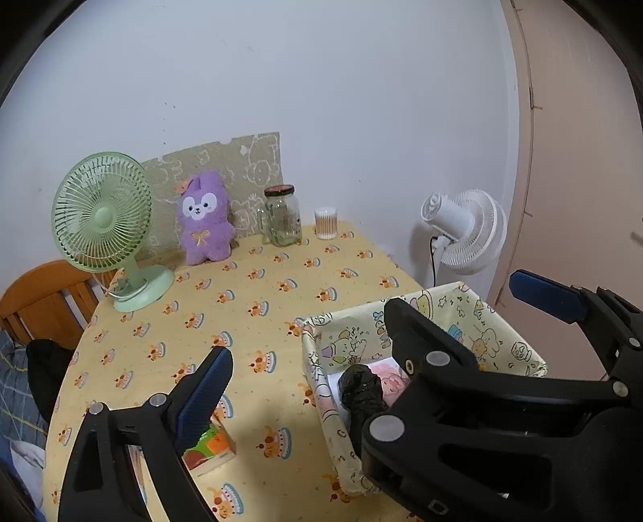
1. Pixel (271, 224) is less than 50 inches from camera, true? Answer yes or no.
yes
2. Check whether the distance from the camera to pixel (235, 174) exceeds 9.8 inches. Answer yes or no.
yes
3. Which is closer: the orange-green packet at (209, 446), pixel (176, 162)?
the orange-green packet at (209, 446)
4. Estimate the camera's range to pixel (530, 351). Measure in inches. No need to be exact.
6 inches
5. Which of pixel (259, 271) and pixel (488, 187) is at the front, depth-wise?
pixel (259, 271)
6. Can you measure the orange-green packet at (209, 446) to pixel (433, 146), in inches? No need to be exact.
37 inches
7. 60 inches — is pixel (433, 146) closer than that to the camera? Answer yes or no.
yes
